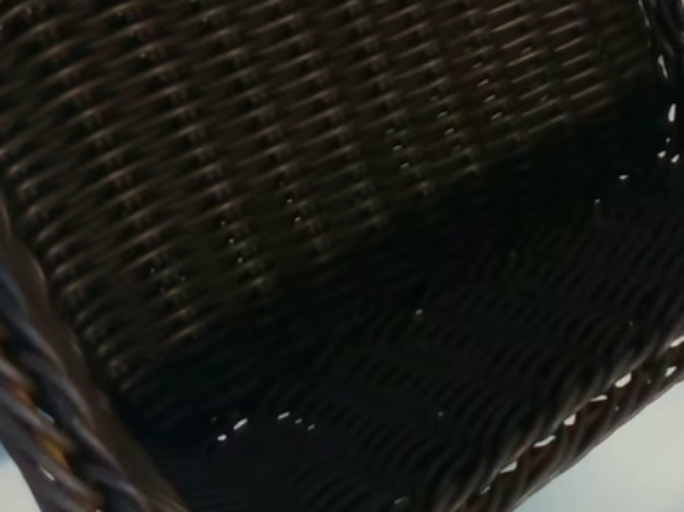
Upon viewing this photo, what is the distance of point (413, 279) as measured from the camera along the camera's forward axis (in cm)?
33.1

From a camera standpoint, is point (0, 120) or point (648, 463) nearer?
point (0, 120)

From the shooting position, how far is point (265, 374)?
30.6cm

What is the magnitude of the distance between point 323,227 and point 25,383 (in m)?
0.141

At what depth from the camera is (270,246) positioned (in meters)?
0.306

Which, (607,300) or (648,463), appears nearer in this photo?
(607,300)

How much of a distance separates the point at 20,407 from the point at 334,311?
142mm

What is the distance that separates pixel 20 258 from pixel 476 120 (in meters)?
0.191

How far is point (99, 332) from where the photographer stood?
0.914 ft

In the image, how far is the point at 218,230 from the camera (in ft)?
0.975

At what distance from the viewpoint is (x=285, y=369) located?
309 mm

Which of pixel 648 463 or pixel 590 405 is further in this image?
pixel 648 463

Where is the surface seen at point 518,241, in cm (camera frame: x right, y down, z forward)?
(6.7, -0.6, 34.2)

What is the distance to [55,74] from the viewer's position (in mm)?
270

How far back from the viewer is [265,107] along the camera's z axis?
30.3 centimetres

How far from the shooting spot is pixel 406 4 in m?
0.326

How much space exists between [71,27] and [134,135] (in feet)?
0.114

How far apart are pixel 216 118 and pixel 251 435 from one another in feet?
0.334

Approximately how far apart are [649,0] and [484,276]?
0.444ft

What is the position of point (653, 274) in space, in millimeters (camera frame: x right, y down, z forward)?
(101, 6, 290)

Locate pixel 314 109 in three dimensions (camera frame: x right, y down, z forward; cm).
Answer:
(-0.9, -5.0, 31.2)
